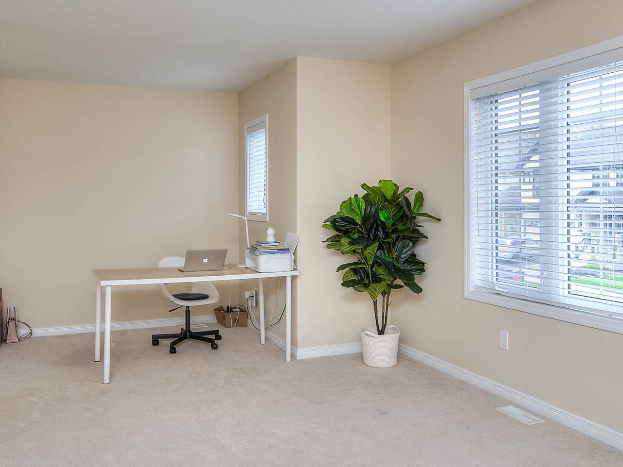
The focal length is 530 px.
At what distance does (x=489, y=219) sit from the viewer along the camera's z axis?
12.6 feet

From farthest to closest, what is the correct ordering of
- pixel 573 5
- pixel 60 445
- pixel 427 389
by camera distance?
pixel 427 389 → pixel 573 5 → pixel 60 445

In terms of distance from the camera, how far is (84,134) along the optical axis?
5.18 m

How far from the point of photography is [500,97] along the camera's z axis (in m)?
3.70

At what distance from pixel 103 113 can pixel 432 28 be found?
3314 mm

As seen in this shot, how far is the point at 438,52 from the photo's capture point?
4.21 meters

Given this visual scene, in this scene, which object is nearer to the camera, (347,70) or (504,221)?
(504,221)

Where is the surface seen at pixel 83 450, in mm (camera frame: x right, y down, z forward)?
(-1187, 1131, 2637)

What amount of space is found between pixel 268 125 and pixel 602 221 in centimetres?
297

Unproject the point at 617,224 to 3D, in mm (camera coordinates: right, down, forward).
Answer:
(1610, -50, 2977)

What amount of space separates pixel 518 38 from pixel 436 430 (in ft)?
8.15

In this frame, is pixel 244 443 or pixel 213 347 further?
pixel 213 347

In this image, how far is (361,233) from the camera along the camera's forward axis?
13.6 ft

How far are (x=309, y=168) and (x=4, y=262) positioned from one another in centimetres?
310

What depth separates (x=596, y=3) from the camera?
10.0 feet

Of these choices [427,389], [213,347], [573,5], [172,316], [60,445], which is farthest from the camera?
[172,316]

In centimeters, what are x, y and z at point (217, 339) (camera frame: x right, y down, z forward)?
(-88, 99, 487)

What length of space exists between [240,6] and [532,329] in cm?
273

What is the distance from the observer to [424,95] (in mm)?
4365

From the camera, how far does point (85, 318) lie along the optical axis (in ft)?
17.1

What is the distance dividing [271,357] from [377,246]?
1327mm

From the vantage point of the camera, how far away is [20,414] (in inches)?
121

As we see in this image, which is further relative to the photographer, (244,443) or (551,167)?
(551,167)
